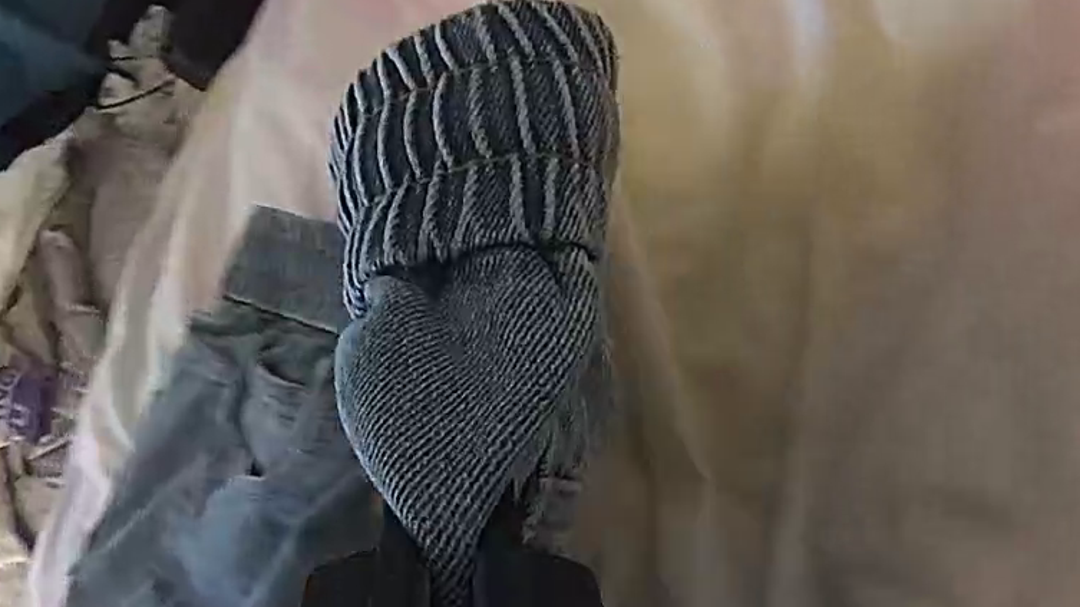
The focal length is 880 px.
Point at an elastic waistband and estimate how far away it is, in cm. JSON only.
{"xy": [286, 269], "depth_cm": 41.3}
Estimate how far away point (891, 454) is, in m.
0.197
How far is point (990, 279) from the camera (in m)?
0.184
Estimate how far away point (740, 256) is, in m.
0.259
